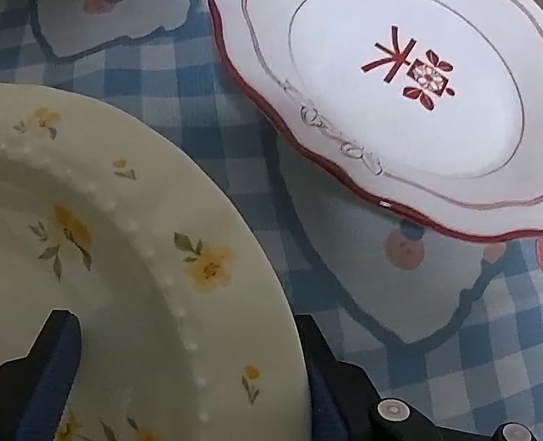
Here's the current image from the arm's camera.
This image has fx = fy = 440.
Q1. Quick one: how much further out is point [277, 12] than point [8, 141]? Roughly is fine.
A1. Roughly 0.06 m.

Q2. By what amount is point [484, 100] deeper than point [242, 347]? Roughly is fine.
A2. Approximately 0.08 m.

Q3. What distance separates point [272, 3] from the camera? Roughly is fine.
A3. I'd estimate 0.17 m.

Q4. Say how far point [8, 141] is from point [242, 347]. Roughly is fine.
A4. Looks like 0.09 m.

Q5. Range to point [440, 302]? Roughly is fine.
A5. Somewhere near 0.15 m.

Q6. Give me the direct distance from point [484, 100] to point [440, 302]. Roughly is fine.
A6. approx 0.10 m

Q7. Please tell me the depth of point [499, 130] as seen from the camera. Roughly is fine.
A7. The camera is 0.17 m from point [499, 130].

